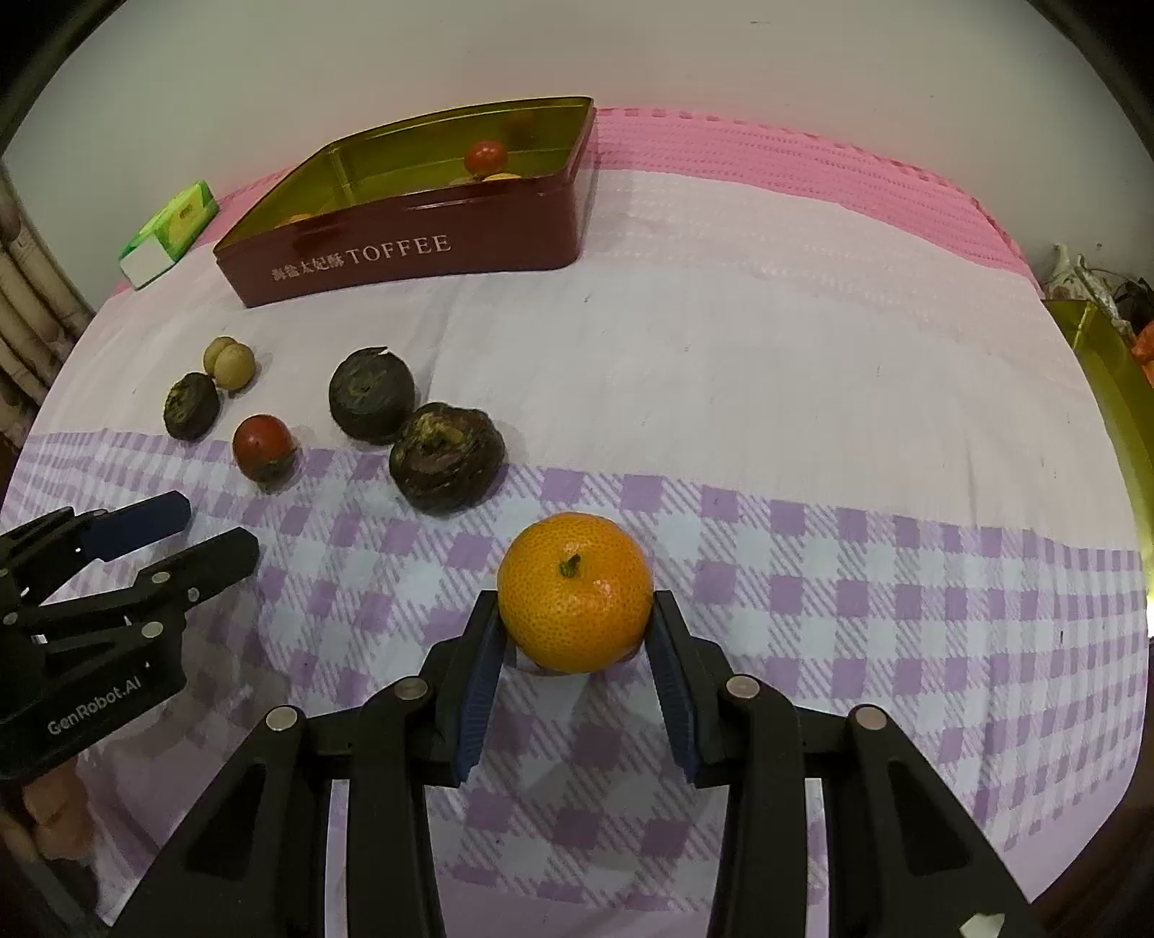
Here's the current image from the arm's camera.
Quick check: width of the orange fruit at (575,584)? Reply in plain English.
The true width of the orange fruit at (575,584) is 3.8 cm.
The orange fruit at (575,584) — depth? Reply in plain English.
In camera coordinates, the orange fruit at (575,584) has a depth of 10.0 cm.
